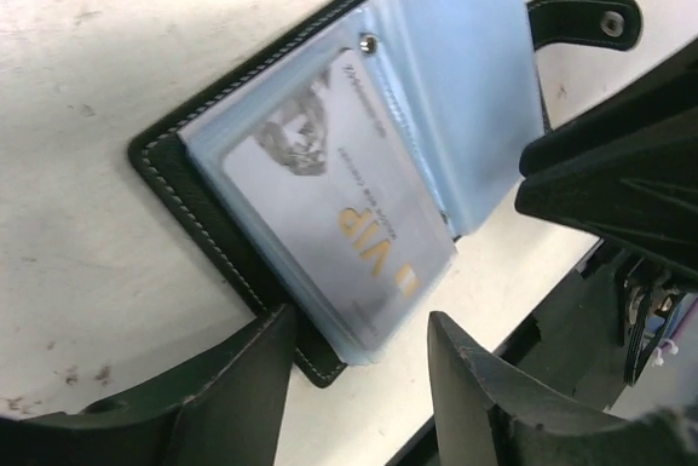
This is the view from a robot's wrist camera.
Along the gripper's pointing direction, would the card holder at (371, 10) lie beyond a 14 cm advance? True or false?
False
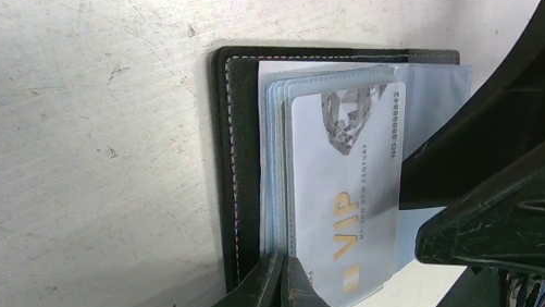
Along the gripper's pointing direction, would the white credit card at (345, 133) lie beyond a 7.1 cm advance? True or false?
False
